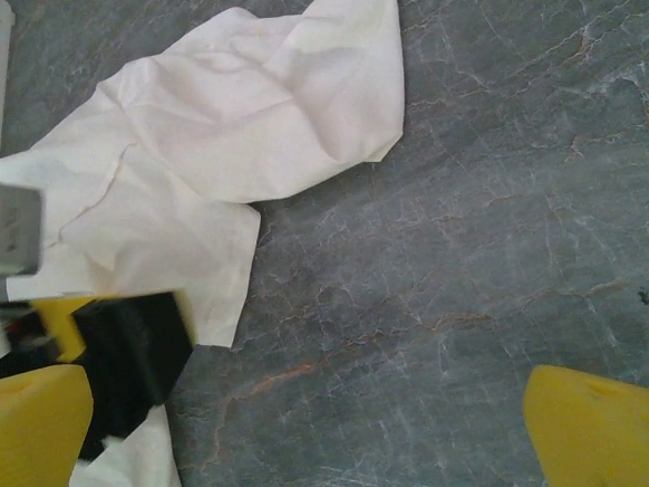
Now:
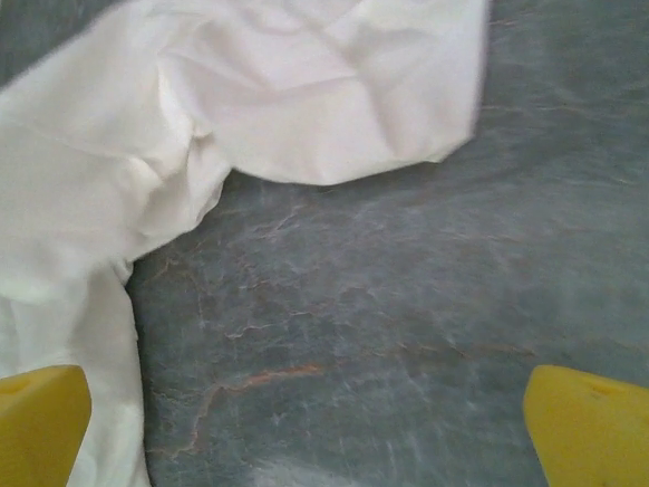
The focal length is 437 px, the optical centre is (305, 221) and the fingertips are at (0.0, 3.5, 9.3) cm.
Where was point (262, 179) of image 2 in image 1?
[228, 202]
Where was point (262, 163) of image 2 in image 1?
[224, 188]
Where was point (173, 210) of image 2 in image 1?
[163, 246]
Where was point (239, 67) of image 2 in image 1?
[196, 111]
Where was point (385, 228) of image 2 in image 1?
[347, 228]
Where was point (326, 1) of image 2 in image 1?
[264, 39]
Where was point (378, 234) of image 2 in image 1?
[342, 234]
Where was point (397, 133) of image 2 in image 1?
[336, 142]
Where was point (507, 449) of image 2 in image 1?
[483, 408]
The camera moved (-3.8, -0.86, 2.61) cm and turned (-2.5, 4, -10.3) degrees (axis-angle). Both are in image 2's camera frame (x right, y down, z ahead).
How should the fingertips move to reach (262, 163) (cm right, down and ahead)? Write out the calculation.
Match in image 1: (224, 188)
Lens distortion: small
With the camera's turn undone = (224, 188) rotated by (2.5, -4, 10.3) degrees = (201, 151)
Shift in x = 201 - 262 = -61 px
Pixels from centre = 201 - 305 = -104 px
Depth = (focal length * move right - pixels from centre * move ahead) / shift = (437 * (-3.8) - (-104) * 2.61) / (-61) = (-1660.6 - (-271.44)) / (-61) = -1389.16 / (-61) = 22.8 cm
Right of the camera = (x - centre x) * depth / focal length = (262 - 305) * 22.8 / 437 = -2.2 cm
Down from the camera = (y - centre y) * depth / focal length = (163 - 221) * 22.8 / 437 = -3.0 cm
Offset = (right, down, depth) - fingertips = (-2.2, -3.0, 22.8) - (0.0, 3.5, 9.3) = (-2.2, -6.5, 13.5) cm
If I closed now, would that point be between the fingertips? no
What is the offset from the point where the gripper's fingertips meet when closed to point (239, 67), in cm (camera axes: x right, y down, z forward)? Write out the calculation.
Match in image 1: (196, 111)
Lens distortion: small
With the camera's turn undone = (196, 111) rotated by (2.5, -4, 10.3) degrees = (186, 67)
Shift in x = 186 - 239 = -53 px
Pixels from centre = 186 - 305 = -119 px
Depth = (focal length * move right - pixels from centre * move ahead) / shift = (437 * (-3.8) - (-119) * 2.61) / (-53) = (-1660.6 - (-310.59)) / (-53) = -1350.01 / (-53) = 25.5 cm
Right of the camera = (x - centre x) * depth / focal length = (239 - 305) * 25.5 / 437 = -3.9 cm
Down from the camera = (y - centre y) * depth / focal length = (67 - 221) * 25.5 / 437 = -9.0 cm
Offset = (right, down, depth) - fingertips = (-3.9, -9.0, 25.5) - (0.0, 3.5, 9.3) = (-3.9, -12.5, 16.2) cm
If I closed now, would that point be between the fingertips? no
